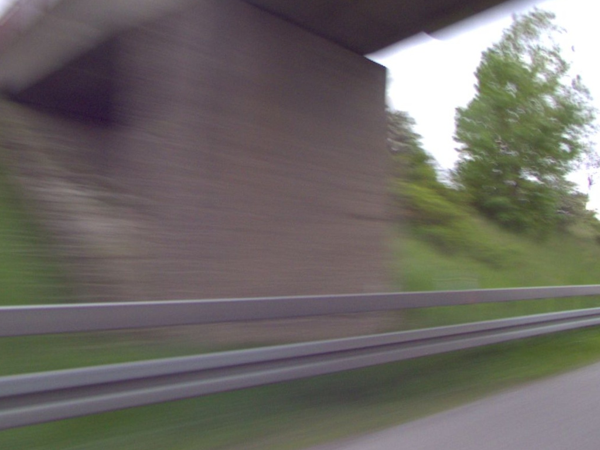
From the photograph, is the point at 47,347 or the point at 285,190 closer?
the point at 47,347

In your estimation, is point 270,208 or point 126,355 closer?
point 126,355

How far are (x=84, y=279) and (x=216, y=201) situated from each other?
260 cm

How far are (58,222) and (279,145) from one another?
433 cm

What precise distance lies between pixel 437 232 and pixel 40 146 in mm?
12760

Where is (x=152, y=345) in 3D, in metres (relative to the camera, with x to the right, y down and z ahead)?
(-1.92, 1.50, 7.31)

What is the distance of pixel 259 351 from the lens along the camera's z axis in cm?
824

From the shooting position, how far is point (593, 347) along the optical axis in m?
11.0

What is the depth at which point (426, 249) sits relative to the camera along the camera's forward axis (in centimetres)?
1891

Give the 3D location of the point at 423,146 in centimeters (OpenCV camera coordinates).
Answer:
(569, -352, 2884)

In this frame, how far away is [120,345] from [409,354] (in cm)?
377

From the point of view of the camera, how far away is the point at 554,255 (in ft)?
83.7

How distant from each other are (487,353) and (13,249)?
7.42 metres

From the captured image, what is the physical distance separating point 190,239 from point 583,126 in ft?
101

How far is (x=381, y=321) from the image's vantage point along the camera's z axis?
11.4m

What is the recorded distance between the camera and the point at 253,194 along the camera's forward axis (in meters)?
8.86

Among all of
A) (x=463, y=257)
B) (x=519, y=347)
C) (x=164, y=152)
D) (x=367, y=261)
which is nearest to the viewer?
(x=164, y=152)

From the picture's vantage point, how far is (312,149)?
32.5 ft

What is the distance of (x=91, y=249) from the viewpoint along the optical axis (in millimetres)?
9770

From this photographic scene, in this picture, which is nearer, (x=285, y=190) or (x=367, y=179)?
(x=285, y=190)

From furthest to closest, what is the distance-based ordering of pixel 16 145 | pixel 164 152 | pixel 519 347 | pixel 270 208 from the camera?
pixel 16 145, pixel 519 347, pixel 270 208, pixel 164 152

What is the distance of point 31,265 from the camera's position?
768 centimetres

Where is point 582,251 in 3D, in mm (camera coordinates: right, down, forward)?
(13473, 1281, 30235)
